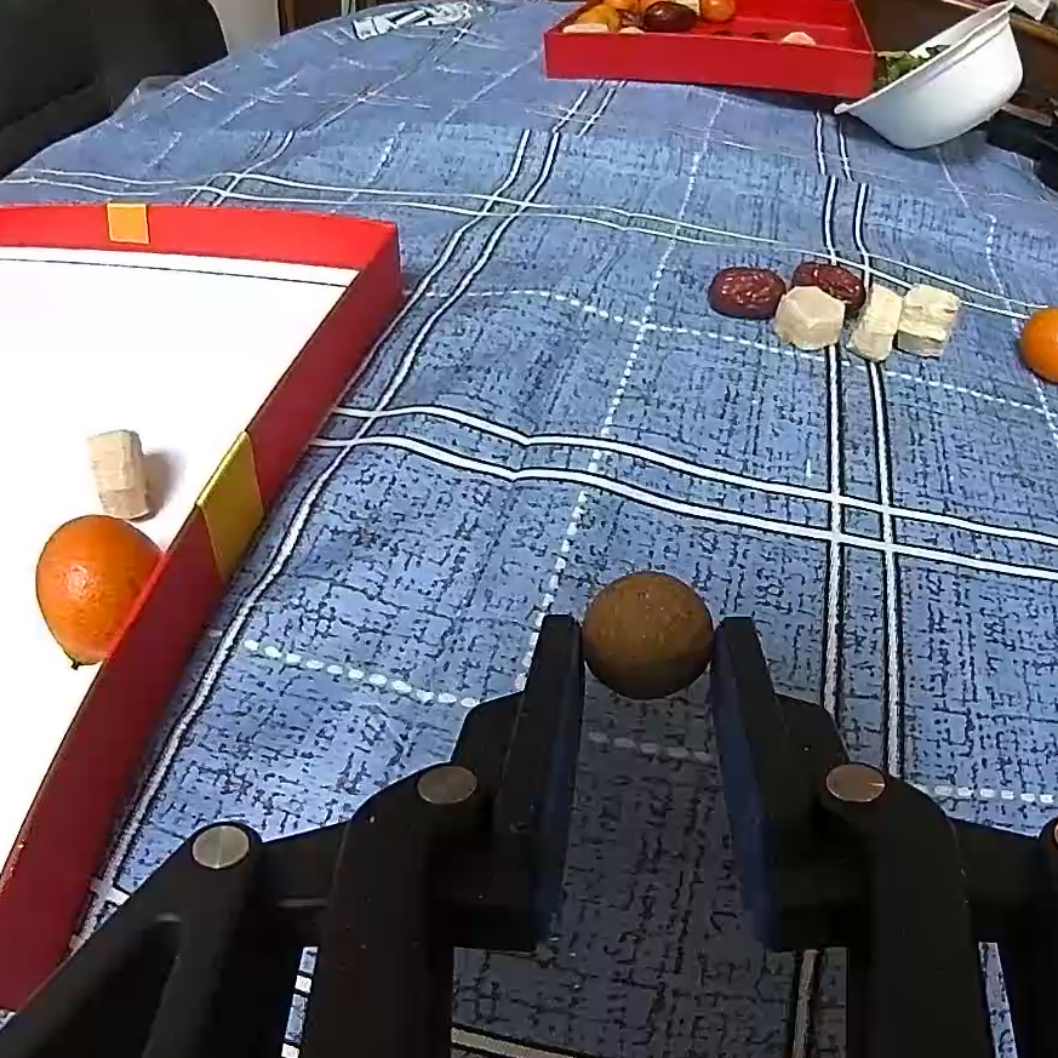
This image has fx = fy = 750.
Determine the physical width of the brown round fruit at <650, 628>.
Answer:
My estimate is 20 mm.
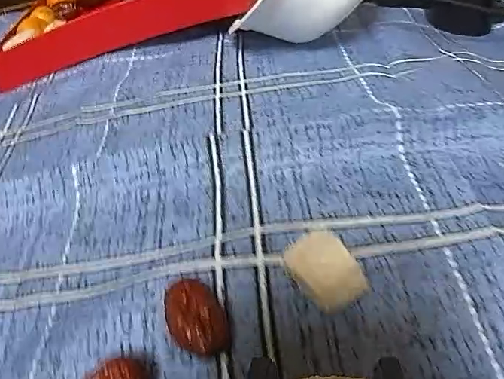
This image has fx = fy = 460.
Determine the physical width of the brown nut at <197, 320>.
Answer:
My estimate is 19 mm.
